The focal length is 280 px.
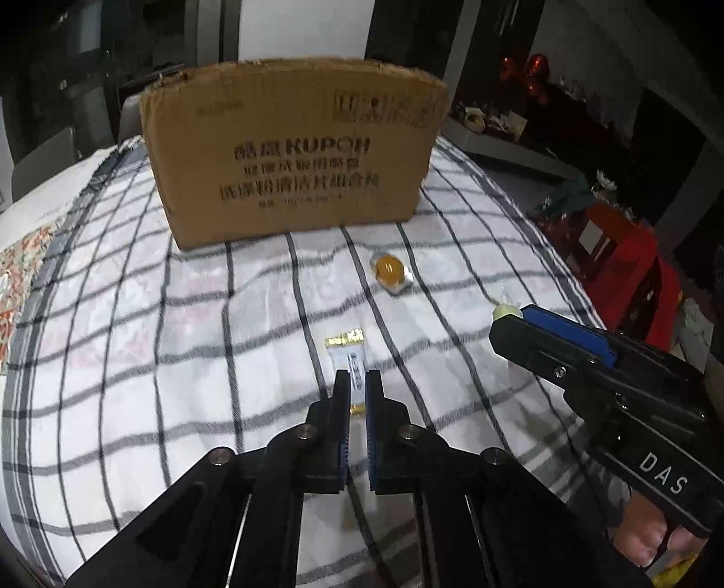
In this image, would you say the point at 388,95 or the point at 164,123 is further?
the point at 388,95

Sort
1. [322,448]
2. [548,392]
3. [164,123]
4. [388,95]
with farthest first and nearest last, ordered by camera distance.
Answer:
[548,392] → [388,95] → [164,123] → [322,448]

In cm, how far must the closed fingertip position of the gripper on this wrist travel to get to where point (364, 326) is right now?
7.7

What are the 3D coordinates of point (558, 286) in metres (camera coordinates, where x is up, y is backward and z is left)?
(0.026, -0.271, -0.238)

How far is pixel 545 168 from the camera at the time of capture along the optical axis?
7.172ft

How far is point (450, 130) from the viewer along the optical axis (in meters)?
1.98

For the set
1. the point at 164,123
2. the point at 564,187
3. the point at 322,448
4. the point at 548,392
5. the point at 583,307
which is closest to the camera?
the point at 322,448

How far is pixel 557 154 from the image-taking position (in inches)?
85.82

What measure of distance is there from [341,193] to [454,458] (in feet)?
0.71

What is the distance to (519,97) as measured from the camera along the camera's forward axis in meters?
1.69

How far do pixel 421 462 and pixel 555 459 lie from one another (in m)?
0.18

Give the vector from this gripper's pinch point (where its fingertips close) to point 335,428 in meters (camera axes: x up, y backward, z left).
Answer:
(-0.005, 0.045, 0.008)

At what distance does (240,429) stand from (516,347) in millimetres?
157

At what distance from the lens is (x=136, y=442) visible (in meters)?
0.13

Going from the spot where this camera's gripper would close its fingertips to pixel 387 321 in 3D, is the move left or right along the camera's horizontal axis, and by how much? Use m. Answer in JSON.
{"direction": "right", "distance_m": 0.022}

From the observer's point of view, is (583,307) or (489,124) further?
(489,124)

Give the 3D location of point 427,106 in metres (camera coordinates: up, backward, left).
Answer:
(0.157, -0.171, -0.053)

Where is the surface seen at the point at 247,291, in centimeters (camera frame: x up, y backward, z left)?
(1.3, -20.7, 8.7)

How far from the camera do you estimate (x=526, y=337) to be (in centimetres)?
9.8

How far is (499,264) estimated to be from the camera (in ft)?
0.89

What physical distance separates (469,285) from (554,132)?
319.3 centimetres

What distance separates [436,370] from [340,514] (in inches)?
4.65

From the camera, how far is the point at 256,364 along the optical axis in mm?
175

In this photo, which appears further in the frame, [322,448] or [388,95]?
[388,95]

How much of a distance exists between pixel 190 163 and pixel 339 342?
0.566 ft

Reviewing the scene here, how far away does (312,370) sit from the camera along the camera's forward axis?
179 millimetres

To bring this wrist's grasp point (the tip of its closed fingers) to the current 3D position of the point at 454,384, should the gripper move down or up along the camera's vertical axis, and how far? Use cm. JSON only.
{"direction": "down", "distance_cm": 2.0}
